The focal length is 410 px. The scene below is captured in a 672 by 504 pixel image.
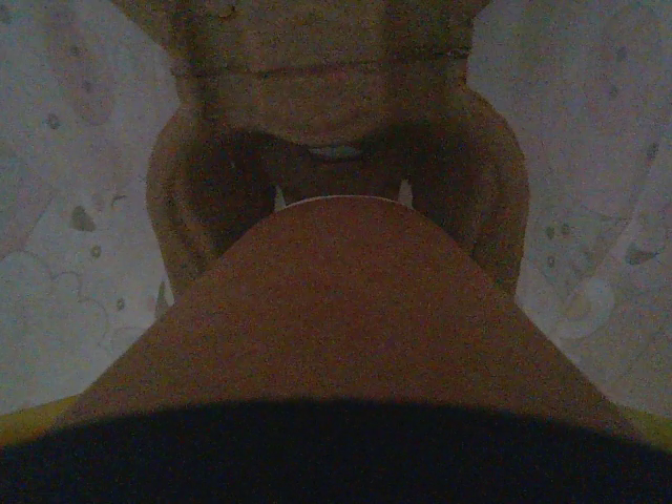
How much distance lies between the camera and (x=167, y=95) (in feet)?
0.466

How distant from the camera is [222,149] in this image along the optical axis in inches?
4.88

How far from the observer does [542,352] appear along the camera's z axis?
2.47 inches

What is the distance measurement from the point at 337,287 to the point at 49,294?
15.7 cm

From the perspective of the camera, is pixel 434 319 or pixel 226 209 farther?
pixel 226 209

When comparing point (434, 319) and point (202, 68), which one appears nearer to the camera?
point (434, 319)

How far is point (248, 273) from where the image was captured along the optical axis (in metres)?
0.079

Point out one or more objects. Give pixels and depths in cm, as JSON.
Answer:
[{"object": "takeout coffee", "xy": [336, 315], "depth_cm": 6.0}, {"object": "pulp carrier", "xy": [336, 95], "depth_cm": 10.2}]

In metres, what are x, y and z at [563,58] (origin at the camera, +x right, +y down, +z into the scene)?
(0.072, -0.061, 0.128)

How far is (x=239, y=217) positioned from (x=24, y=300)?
0.107 m

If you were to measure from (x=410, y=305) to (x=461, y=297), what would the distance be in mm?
13

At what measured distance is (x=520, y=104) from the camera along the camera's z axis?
0.448 ft

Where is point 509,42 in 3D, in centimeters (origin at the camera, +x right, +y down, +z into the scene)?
(5.5, -6.5, 12.7)

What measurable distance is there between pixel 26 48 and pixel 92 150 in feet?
0.120

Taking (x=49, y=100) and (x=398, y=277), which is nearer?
(x=398, y=277)

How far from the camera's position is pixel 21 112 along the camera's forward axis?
0.149m

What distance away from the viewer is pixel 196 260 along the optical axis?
0.126m

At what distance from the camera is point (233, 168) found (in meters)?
0.137
